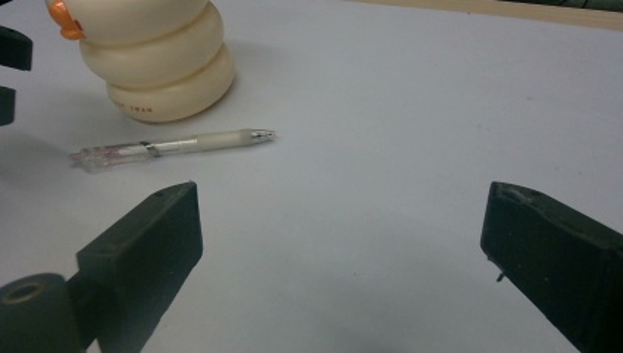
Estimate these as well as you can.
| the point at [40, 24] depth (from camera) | 39.8 centimeters |
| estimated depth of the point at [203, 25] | 21.9 centimeters |
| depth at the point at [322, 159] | 20.8 centimeters |
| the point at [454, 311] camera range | 14.1 centimeters |
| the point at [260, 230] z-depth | 17.9 centimeters |
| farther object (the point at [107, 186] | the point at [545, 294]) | the point at [107, 186] |
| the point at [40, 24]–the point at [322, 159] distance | 43.5 centimeters |
